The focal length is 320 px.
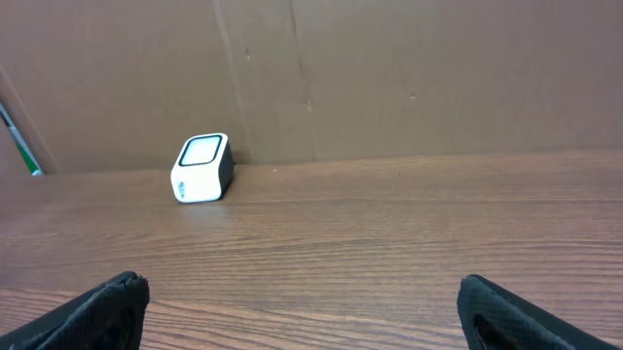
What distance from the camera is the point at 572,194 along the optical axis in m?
0.42

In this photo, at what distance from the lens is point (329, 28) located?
0.54 m

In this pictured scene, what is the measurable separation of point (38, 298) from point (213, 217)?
0.780 feet

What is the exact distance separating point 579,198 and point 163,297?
53.9 cm

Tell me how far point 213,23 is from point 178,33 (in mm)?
81

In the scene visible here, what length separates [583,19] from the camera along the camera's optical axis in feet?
1.49

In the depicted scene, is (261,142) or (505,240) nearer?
(505,240)

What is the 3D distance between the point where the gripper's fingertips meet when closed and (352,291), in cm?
25.6

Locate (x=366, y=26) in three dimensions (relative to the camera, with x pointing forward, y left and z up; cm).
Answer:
(52.6, -9.7, 24.6)

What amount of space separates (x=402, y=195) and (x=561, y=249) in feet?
0.66

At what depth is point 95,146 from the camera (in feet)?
2.67

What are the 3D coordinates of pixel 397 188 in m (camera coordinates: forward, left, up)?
(0.509, -0.144, -0.023)

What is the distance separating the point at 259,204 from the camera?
1.734ft

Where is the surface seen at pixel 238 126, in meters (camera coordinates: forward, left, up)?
(0.673, 0.148, 0.100)

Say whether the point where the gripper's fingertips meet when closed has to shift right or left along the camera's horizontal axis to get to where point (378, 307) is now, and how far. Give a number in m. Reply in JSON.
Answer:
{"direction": "right", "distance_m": 0.068}

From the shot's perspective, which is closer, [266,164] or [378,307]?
[378,307]

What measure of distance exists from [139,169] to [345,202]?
578 millimetres

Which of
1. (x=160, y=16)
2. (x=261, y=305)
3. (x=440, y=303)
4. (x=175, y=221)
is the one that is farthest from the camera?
(x=160, y=16)

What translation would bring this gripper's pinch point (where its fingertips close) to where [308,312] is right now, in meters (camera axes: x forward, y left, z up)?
(0.220, 0.000, -0.104)

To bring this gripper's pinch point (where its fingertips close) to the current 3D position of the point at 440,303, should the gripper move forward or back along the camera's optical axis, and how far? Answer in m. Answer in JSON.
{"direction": "forward", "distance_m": 0.205}

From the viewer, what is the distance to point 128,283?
0.09m

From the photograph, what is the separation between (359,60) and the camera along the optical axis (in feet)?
1.81

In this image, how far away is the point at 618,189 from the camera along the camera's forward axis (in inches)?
16.46

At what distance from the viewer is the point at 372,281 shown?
339 millimetres

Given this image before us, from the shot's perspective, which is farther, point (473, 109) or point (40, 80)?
point (40, 80)

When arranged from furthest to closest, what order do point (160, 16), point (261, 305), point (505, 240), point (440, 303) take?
1. point (160, 16)
2. point (505, 240)
3. point (261, 305)
4. point (440, 303)

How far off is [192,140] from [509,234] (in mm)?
544
